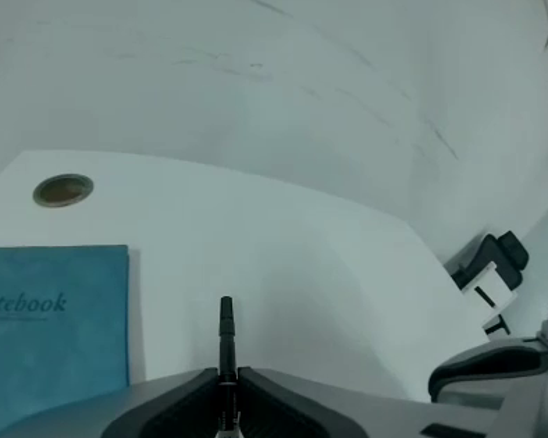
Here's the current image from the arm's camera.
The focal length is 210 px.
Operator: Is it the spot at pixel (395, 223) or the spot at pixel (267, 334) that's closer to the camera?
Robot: Going with the spot at pixel (267, 334).
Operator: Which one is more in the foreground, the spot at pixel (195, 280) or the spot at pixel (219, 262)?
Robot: The closer one is the spot at pixel (195, 280).
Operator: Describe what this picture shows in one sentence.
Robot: A gripper with black jaws is above a white table with a blue notebook on the left, with a pale marble-patterned floor beyond and a black chair in the background on the right.
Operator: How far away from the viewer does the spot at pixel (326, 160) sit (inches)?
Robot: I'd estimate 25.4 inches.
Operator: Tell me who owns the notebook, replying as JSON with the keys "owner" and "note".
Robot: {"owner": null, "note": "The photo can't show who owns the notebook."}
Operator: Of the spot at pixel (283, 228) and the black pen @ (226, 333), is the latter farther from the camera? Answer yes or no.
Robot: no
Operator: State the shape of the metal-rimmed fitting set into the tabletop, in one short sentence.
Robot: It is round, appearing as an oval from this angle.
